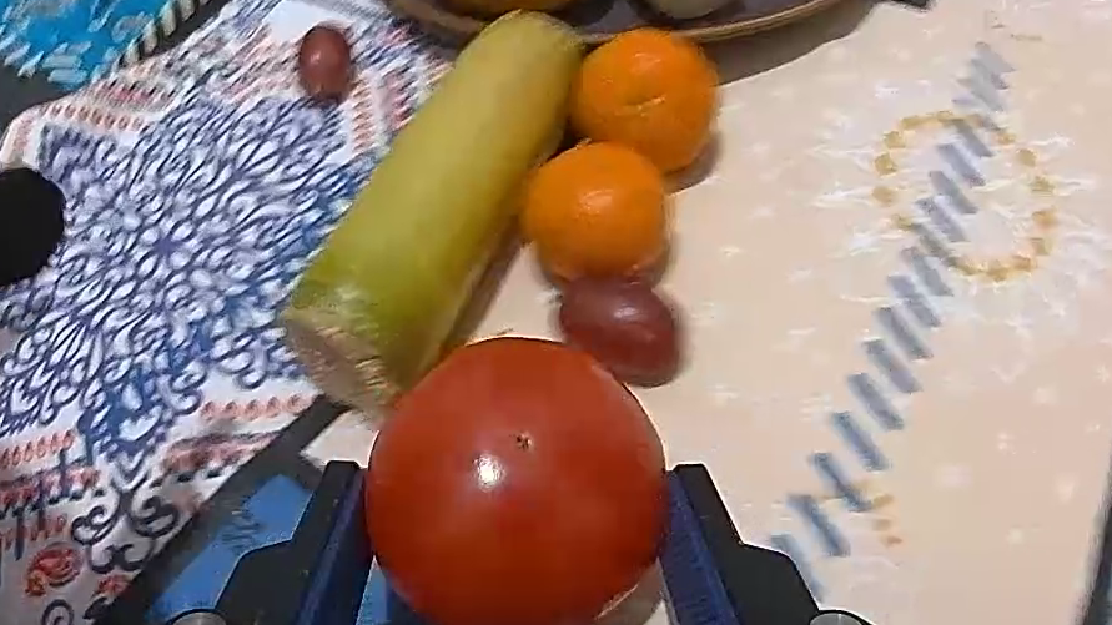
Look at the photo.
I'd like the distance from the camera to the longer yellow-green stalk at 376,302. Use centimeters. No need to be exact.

15cm

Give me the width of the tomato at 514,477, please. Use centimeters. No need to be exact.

5cm

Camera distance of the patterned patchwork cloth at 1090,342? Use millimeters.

149mm

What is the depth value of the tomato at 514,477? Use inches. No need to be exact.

4in

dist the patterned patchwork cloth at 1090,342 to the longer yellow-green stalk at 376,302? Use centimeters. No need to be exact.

17cm

